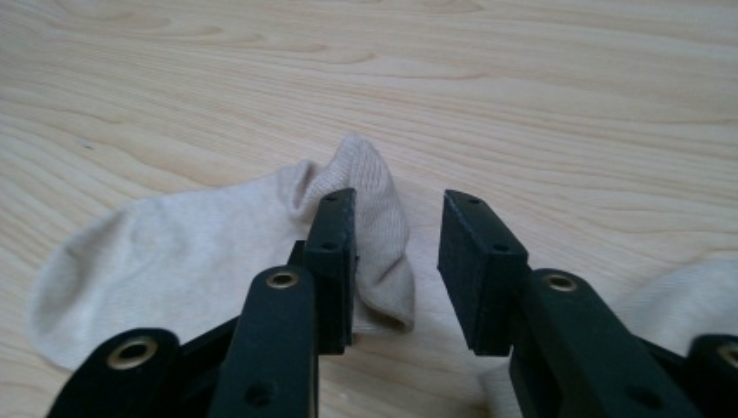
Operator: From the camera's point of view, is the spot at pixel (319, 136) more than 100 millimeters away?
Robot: yes
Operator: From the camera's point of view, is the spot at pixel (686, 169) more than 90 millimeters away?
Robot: yes
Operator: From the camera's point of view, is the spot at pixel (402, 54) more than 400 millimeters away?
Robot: no
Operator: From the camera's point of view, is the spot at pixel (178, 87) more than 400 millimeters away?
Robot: no
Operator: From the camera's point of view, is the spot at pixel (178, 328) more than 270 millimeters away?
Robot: no
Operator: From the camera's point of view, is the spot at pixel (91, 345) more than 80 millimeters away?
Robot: yes
